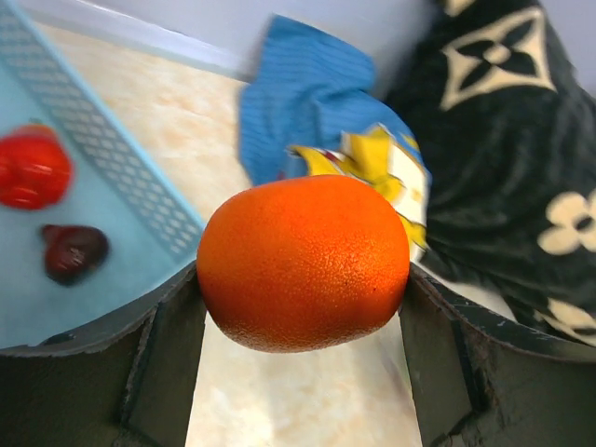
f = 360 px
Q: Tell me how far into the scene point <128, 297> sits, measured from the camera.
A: 31.9 cm
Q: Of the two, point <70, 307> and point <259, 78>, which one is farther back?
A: Point <259, 78>
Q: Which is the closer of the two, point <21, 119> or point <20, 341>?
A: Point <20, 341>
